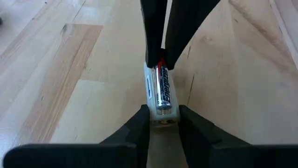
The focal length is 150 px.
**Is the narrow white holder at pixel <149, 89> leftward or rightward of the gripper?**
Left

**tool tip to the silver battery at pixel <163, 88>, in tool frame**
Left by 0.2 cm; up by 2.0 cm; back by 0.7 cm

